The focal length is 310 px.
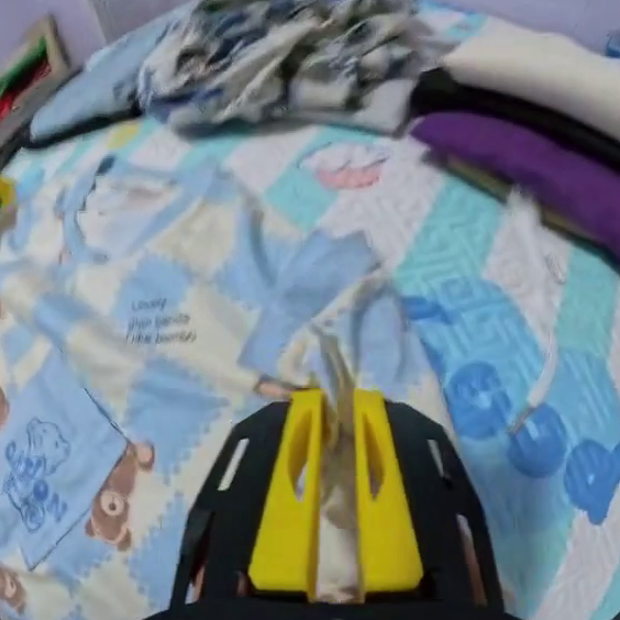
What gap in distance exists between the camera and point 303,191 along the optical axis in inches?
10.64

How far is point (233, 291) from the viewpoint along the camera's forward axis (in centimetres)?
21.9

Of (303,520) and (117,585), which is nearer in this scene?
(303,520)

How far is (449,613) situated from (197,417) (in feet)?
0.579

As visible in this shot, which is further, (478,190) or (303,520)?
(478,190)

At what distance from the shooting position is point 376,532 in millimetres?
56

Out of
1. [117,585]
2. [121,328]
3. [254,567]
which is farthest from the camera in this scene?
[121,328]

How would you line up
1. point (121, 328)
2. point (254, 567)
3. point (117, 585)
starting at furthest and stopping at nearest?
1. point (121, 328)
2. point (117, 585)
3. point (254, 567)

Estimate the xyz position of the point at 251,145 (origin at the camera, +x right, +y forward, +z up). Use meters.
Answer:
(-0.061, 0.309, 0.173)

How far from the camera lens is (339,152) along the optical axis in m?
0.290

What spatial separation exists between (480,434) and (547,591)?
0.127 metres

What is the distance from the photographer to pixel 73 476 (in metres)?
0.170

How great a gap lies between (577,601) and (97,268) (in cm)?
48.4

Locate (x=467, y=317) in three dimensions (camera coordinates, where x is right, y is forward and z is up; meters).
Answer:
(0.111, 0.205, 0.000)

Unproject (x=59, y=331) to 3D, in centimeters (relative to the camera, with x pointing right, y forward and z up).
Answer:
(-21.6, 22.4, -0.3)

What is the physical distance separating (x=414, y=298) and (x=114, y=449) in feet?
0.777

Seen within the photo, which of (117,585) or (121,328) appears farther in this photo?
(121,328)

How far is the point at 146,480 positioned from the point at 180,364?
0.080m

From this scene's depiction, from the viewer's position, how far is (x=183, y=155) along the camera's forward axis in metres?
0.323

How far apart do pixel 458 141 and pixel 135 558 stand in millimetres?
389

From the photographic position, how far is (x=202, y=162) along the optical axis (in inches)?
12.16

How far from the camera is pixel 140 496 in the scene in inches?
6.27

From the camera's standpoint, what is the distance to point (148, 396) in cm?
19.1
